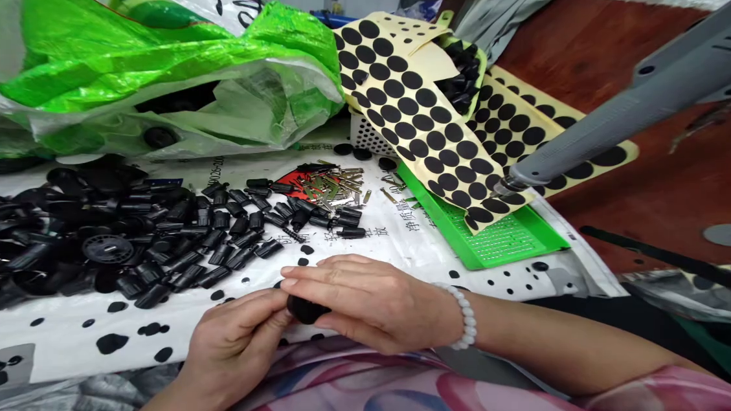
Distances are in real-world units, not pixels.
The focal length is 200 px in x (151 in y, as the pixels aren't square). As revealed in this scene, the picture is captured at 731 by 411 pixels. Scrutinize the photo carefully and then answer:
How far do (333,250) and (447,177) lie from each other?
229 millimetres

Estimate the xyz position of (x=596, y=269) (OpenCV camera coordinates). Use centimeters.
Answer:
(29.7, 11.2, 29.2)

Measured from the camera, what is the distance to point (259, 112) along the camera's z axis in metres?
0.288

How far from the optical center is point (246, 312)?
13.4 cm

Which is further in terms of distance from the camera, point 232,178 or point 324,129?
point 324,129

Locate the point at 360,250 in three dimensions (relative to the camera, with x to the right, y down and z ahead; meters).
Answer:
(-0.008, 0.080, 0.267)

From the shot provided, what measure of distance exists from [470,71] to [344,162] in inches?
11.49

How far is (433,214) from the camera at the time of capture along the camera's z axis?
1.044 ft

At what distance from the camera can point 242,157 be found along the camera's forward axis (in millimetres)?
341

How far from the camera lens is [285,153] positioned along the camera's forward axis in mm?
368

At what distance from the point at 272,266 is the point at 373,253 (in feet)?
0.419

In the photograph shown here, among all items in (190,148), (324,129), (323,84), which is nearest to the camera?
(323,84)

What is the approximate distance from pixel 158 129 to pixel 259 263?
279 millimetres

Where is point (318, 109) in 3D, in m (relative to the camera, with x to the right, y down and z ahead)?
(-0.059, -0.158, 0.249)

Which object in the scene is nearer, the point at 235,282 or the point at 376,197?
the point at 235,282

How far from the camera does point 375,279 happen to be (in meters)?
0.148

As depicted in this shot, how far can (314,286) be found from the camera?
140 millimetres

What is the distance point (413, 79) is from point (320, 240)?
13.96 inches

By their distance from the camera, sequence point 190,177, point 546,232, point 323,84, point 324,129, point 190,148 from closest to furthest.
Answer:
point 323,84, point 190,148, point 190,177, point 546,232, point 324,129

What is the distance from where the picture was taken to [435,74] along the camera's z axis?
1.074 ft

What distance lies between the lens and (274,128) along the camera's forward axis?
0.898ft

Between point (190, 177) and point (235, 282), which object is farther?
point (190, 177)

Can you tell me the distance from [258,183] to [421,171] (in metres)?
0.251
